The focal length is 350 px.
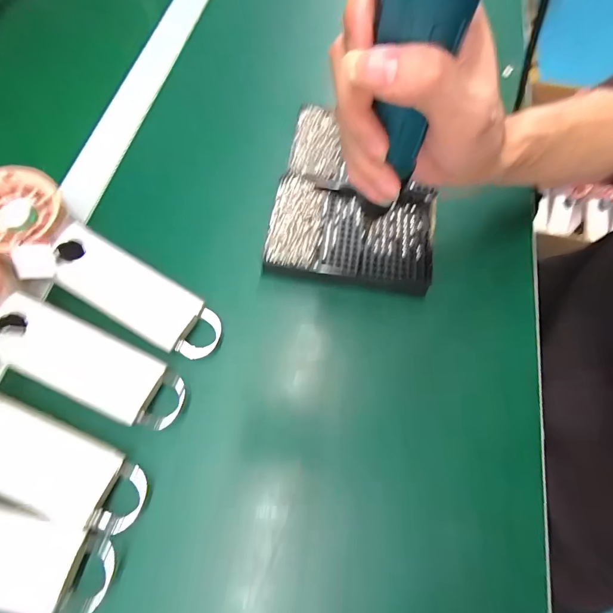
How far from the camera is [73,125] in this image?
62.9cm

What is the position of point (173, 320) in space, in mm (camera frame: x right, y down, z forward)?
(-97, 10, 259)

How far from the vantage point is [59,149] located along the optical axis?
622 millimetres

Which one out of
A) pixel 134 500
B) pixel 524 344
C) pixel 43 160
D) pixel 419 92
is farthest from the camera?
pixel 43 160

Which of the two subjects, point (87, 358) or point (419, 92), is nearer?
point (419, 92)

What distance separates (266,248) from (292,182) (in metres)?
0.069

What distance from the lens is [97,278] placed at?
0.258 m

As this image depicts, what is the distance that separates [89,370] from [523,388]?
422 mm

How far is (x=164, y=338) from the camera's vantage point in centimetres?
25.4

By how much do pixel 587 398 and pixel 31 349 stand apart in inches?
15.38

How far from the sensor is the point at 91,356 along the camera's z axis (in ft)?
0.806

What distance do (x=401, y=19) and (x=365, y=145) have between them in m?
0.052

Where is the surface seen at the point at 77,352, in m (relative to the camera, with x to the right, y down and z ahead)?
(-0.159, 0.032, 0.245)

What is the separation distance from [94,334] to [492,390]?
404 mm

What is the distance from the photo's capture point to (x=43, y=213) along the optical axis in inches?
9.97

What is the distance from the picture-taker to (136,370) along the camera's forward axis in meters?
0.246

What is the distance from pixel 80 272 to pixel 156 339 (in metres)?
0.074

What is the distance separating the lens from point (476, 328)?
42.7 centimetres

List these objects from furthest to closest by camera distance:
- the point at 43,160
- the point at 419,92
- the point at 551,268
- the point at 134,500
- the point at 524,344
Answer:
the point at 43,160
the point at 524,344
the point at 551,268
the point at 134,500
the point at 419,92

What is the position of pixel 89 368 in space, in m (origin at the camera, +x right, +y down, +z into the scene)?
(-0.149, 0.043, 0.243)

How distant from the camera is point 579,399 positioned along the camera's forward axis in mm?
261

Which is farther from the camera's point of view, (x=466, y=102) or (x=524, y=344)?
(x=524, y=344)

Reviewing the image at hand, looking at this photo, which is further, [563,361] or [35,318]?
[563,361]
